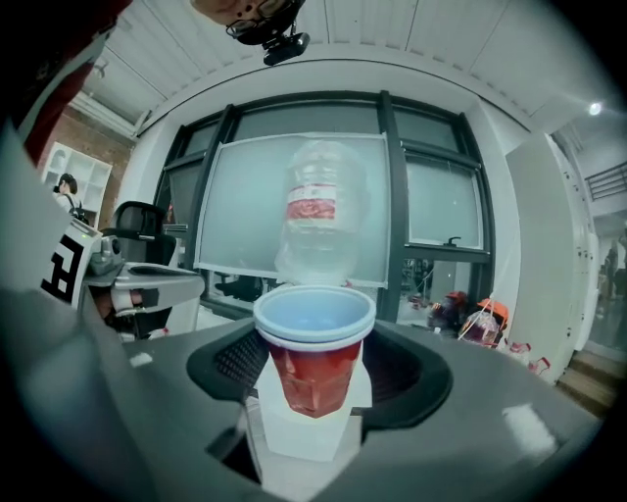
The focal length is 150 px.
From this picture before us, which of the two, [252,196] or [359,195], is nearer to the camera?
[359,195]

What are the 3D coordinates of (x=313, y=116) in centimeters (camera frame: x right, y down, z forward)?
(-1.9, -132.0, 121.7)

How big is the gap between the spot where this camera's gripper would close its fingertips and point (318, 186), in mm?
354

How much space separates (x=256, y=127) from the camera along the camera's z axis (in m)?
1.298

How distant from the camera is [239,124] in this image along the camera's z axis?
4.387ft

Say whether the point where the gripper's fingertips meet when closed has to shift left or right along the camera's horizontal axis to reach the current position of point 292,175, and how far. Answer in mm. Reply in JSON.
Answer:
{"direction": "left", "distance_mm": 61}

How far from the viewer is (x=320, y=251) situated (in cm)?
38.9

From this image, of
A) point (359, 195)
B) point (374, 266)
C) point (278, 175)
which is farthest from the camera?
point (278, 175)

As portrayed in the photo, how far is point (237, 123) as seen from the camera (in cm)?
132.6

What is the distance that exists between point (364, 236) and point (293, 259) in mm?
744

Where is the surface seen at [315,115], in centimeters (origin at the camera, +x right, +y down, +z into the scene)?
(1.1, -133.1, 121.4)

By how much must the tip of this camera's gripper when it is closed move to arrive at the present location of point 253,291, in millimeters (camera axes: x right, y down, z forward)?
(-521, 337, 1080)

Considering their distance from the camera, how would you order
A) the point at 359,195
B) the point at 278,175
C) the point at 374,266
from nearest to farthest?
1. the point at 359,195
2. the point at 374,266
3. the point at 278,175

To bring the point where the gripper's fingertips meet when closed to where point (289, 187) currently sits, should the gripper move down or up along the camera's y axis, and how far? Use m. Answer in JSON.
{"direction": "up", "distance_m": 0.237}

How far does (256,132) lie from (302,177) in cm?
147.2

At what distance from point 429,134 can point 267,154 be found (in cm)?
158.6

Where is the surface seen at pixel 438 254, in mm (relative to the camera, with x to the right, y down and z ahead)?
(870, 58, 866)

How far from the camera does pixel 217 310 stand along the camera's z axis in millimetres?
1075

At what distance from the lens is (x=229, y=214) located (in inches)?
45.65

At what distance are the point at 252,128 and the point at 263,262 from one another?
57.34 inches

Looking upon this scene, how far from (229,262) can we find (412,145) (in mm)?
1761

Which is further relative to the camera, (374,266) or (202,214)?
(202,214)

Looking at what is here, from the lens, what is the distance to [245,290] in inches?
47.38

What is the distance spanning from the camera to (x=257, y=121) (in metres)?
1.305

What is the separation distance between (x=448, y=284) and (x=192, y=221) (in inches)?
95.90

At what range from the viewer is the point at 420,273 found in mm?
1099

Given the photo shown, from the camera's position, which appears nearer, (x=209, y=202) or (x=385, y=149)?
(x=385, y=149)
